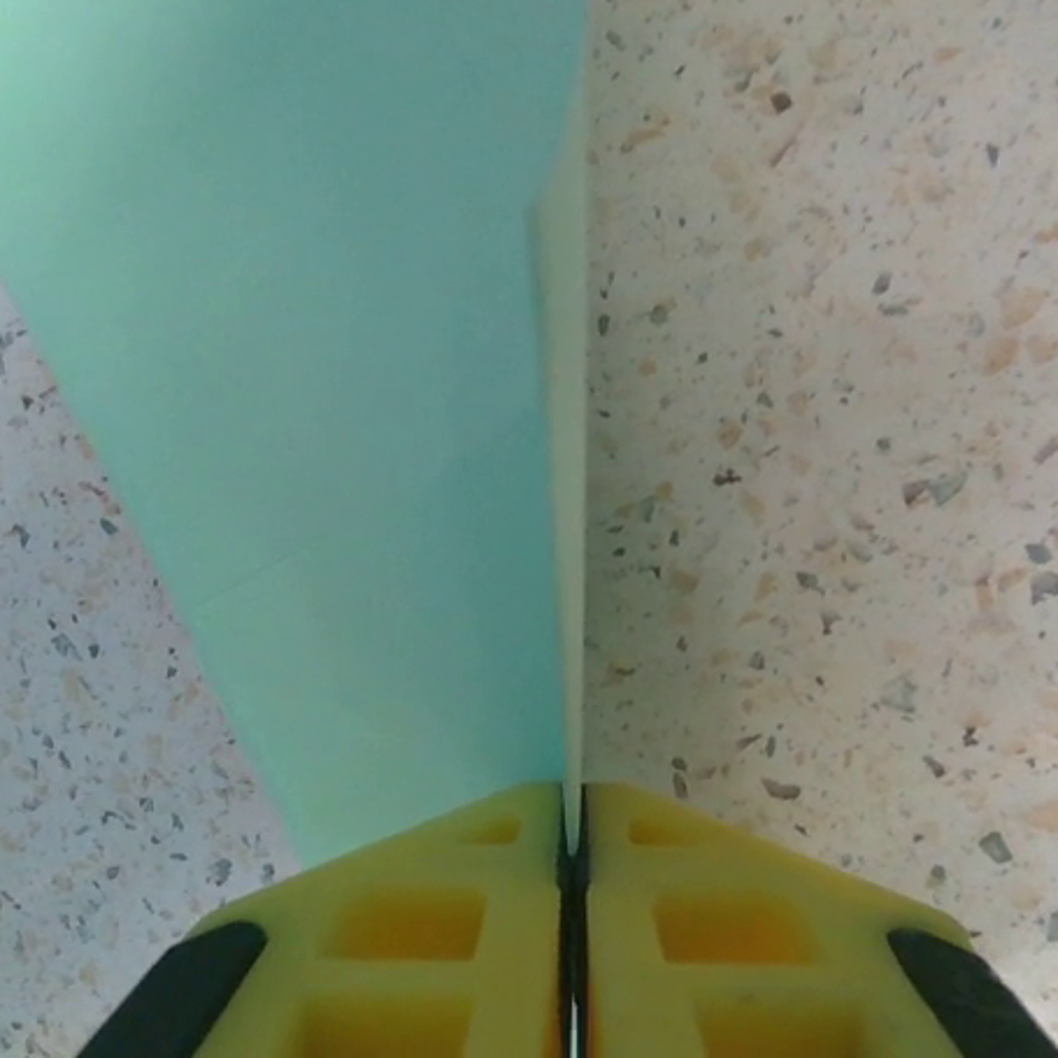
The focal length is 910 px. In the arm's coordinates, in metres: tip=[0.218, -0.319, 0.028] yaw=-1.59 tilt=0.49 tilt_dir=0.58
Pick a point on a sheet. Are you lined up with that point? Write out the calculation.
Sheet: at (284, 361)
Going straight down, the gripper lands at: (615, 773)
Offset right in the image ≈ -0.041 m
Offset up in the image ≈ 0.050 m
Image right, in the arm's axes = (cos(yaw), sin(yaw)) = (cos(-1.59), sin(-1.59)) = (-0.019, -1.000)
Image up, in the arm's axes = (-sin(yaw), cos(yaw)) = (1.000, -0.019)
Move = offset right × image right + offset up × image up = -0.041 × (-0.019, -1.000) + 0.050 × (1.000, -0.019) = (0.051, 0.040) m
Target = tip + move = (0.218, -0.319) + (0.051, 0.040) = (0.269, -0.279) m
Distance to move = √(0.051² + 0.040²) = 0.065 m
Lined up (within 0.02 m)? 0.065 ≥ 0.02, so no
